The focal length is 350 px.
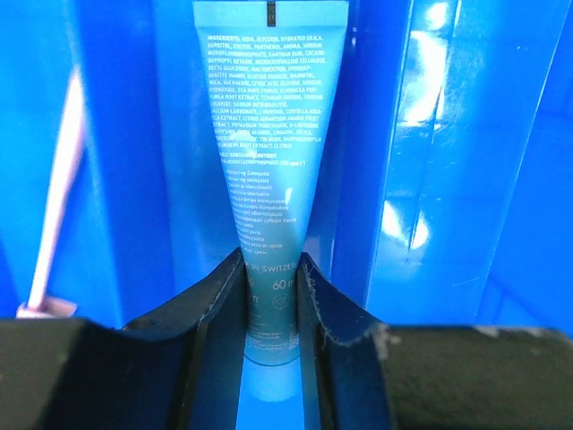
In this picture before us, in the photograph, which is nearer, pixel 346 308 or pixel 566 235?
pixel 346 308

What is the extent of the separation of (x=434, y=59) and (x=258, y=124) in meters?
0.083

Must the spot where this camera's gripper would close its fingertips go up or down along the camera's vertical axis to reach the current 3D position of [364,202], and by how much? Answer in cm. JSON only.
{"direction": "up", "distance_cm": 2.3}

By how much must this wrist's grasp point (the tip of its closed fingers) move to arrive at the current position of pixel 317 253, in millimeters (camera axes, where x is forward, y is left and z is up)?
(23, -21, 1)

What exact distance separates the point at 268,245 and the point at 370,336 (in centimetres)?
8.4

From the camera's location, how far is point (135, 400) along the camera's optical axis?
0.153ft

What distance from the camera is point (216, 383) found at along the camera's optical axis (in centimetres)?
8.0

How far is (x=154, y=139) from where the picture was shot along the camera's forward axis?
142 millimetres

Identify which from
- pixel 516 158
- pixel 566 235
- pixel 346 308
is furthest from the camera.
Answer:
pixel 516 158

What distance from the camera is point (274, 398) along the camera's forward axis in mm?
143

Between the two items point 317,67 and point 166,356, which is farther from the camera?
point 317,67

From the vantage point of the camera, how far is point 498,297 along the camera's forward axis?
172 millimetres

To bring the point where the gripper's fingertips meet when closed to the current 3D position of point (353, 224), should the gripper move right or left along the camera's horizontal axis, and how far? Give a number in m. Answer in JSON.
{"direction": "right", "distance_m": 0.033}

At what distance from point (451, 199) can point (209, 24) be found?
127 millimetres

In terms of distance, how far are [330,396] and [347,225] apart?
0.322 feet

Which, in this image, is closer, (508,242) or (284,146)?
(284,146)

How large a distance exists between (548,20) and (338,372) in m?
0.162

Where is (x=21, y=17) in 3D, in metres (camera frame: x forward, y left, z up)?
(0.131, 0.099, 0.076)

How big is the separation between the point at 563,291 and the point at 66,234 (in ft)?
0.701

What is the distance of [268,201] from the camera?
0.369 feet

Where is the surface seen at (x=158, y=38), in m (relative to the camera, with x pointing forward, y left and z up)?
(0.135, 0.049, 0.070)

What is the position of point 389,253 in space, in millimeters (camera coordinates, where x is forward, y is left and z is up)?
(173, -52, -17)

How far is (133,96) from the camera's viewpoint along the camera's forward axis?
0.123 meters

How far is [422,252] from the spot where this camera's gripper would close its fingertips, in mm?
77

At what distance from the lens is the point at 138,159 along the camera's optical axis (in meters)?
0.129

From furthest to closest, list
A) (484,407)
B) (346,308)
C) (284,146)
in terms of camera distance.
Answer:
(284,146) > (346,308) > (484,407)

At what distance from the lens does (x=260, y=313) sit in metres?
0.127
